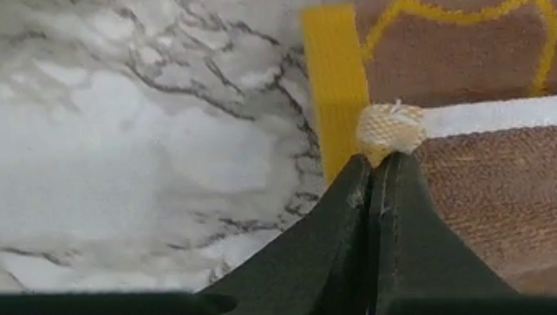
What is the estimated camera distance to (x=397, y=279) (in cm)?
8.2

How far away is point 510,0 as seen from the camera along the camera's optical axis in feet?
0.662

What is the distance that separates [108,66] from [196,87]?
0.025 meters

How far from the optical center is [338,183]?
0.124 meters

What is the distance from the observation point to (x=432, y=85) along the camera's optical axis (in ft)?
0.673

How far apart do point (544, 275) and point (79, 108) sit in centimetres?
14.6

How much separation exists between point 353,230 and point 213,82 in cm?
11.7

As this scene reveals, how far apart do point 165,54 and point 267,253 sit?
0.125 meters

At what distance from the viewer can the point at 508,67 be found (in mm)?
206

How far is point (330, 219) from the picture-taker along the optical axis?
0.106 m

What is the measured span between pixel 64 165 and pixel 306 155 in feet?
0.222

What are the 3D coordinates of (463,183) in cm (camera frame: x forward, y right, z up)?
(17.8, 4.7, -0.7)

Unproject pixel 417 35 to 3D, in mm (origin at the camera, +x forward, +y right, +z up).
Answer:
(201, 41, 36)

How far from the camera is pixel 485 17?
20.2cm

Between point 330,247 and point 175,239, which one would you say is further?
point 175,239

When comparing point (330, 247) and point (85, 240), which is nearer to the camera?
point (330, 247)

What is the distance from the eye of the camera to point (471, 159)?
17.5cm

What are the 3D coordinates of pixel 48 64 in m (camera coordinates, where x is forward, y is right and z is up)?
(0.210, -0.063, 0.027)

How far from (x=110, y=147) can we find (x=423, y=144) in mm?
94

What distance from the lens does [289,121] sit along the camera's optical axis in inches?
8.37
